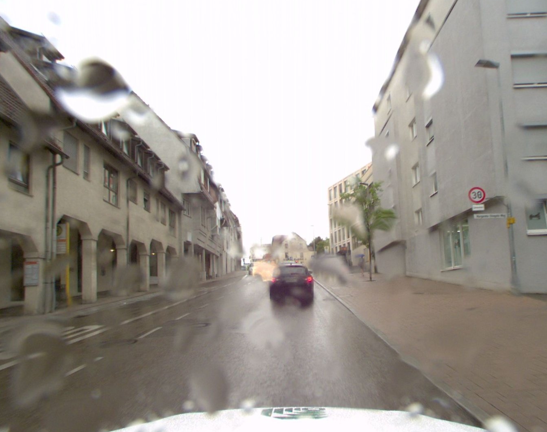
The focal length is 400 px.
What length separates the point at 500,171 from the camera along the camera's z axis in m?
14.2

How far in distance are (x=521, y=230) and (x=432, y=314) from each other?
20.9 ft

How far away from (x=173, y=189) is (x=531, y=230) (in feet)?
86.0

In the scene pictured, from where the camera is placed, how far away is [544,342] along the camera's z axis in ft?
20.2

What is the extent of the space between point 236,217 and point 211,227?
92.0 ft

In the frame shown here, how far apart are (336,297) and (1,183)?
39.8ft

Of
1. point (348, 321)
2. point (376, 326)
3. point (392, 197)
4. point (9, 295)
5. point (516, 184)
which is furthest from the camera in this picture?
point (392, 197)

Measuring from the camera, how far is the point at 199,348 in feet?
23.0

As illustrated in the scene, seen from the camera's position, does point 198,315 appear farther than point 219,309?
No

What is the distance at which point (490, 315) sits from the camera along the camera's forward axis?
932 centimetres

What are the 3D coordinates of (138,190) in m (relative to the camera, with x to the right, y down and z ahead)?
(-8.01, -1.42, 24.26)

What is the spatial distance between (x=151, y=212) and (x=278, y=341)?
20.6 meters

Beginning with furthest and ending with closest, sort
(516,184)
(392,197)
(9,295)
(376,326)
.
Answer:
1. (392,197)
2. (9,295)
3. (516,184)
4. (376,326)

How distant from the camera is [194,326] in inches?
383

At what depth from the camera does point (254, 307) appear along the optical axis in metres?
13.3

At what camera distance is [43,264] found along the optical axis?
1422 centimetres

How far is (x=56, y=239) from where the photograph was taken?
15.6 meters

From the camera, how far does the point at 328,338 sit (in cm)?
759

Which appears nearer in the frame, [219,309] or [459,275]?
[219,309]

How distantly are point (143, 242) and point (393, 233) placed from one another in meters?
16.9

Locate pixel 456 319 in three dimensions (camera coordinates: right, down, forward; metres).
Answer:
(4.40, 2.44, 9.12)

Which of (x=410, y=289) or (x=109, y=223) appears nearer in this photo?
(x=410, y=289)

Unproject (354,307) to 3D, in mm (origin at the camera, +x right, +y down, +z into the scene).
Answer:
(2569, 2870, 12200)
